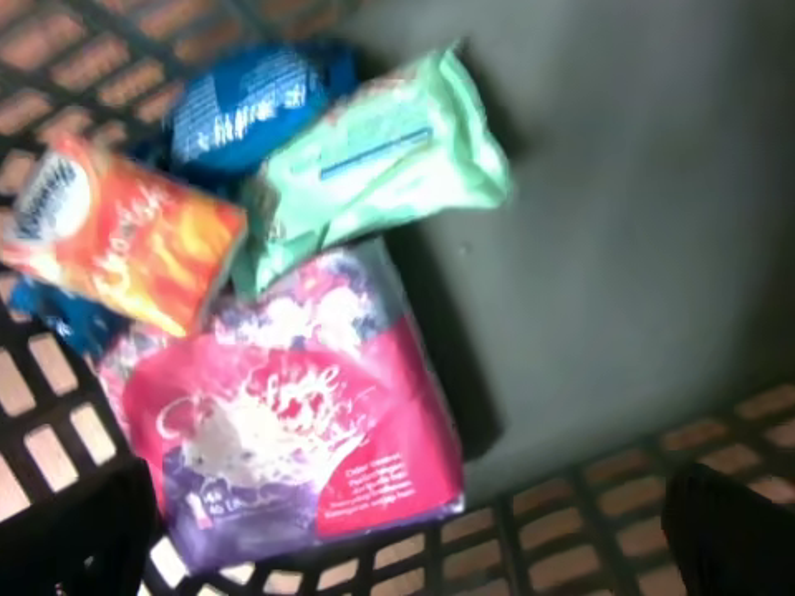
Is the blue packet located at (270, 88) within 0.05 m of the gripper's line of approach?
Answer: No
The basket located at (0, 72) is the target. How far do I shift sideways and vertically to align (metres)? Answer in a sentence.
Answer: The move is 0.127 m left and 0.063 m up.
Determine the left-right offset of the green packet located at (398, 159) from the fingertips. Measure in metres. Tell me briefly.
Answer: Should be 0.002 m left.
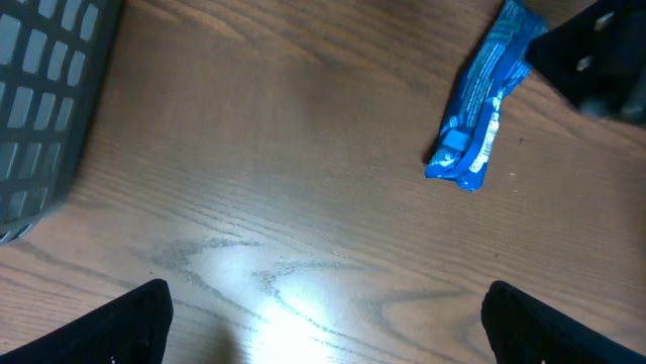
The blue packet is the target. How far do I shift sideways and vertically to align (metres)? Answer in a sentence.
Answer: The move is 0.157 m right and 0.034 m up.
